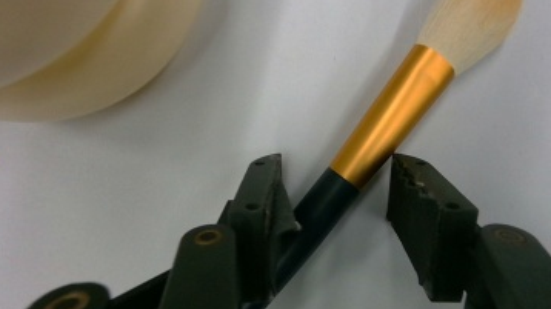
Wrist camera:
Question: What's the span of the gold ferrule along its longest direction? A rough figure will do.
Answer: 2in.

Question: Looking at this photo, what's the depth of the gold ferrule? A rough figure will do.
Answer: 4in.

